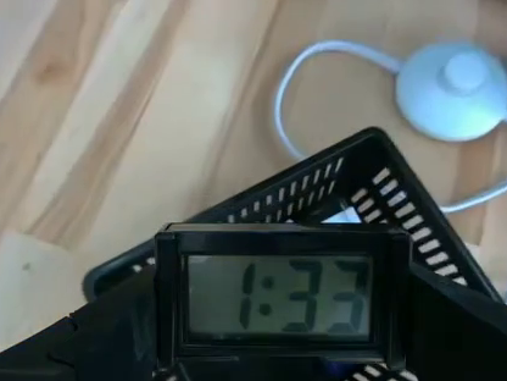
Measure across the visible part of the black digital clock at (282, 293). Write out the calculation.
Real size ≈ 3.1 cm
Edge pixels: (282, 223), (283, 355)
Size in the image = √((283 − 282)² + (355 − 223)²) = 132 px
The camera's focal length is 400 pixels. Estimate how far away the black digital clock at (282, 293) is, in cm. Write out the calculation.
Depth = focal length × real size ÷ size in the image = 400 × 3.1 ÷ 132 = 9.4 cm
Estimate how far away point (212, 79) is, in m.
0.25
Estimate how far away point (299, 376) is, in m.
0.20
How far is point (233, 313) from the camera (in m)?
0.09
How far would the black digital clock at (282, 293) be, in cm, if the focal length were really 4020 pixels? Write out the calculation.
Depth = focal length × real size ÷ size in the image = 4020 × 3.1 ÷ 132 = 94.4 cm
